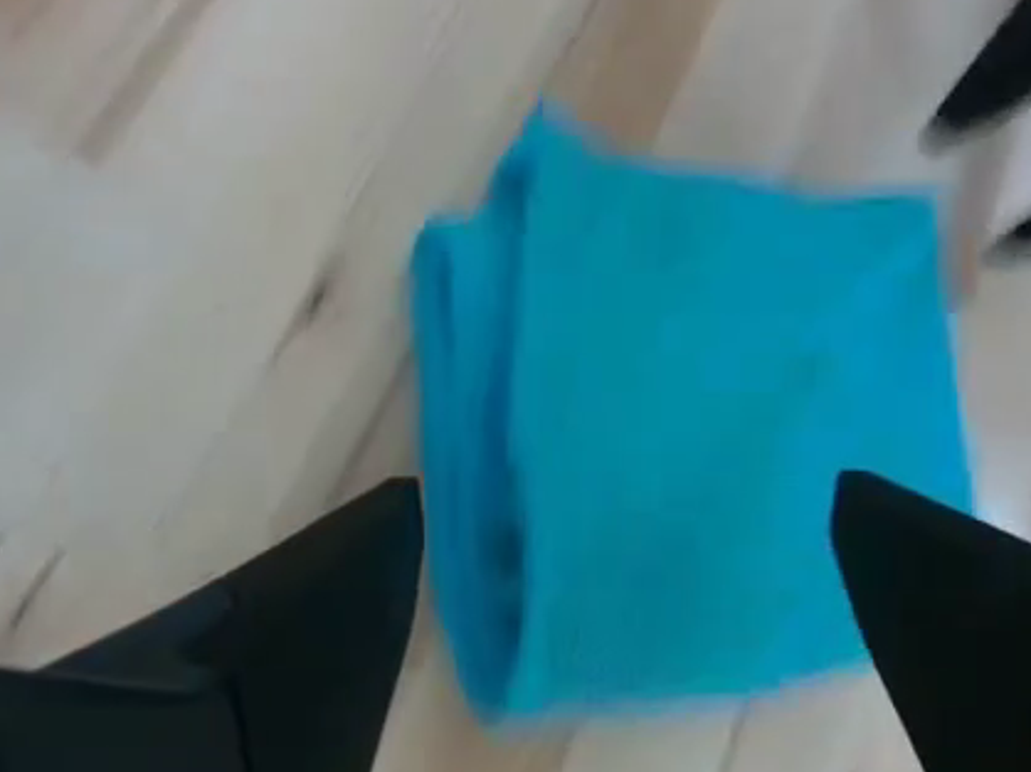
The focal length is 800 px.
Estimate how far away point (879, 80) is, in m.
0.270
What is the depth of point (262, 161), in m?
0.180
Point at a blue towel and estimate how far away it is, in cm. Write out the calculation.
Location: (681, 324)
Edge pixels: (671, 168), (713, 694)
Span in the image = sqrt((713 - 671)^2 + (694 - 168)^2) = 528 px
Physical span: about 13.2 cm
Distance = focal length * physical span / span in the image = 800 * 13.2 / 528 = 20.0 cm
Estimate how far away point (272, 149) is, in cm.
18.2
